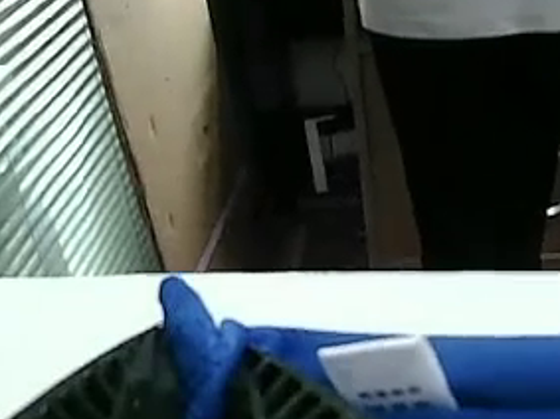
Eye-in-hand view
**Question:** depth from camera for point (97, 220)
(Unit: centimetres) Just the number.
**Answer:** 132.0

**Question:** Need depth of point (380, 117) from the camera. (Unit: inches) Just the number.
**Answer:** 57.0

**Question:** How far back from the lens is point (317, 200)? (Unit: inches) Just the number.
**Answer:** 90.2

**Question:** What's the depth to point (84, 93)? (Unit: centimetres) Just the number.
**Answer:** 133.6

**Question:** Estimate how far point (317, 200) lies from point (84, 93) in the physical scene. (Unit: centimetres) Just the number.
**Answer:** 104.4

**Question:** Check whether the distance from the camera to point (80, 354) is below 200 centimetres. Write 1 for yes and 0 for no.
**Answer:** 1

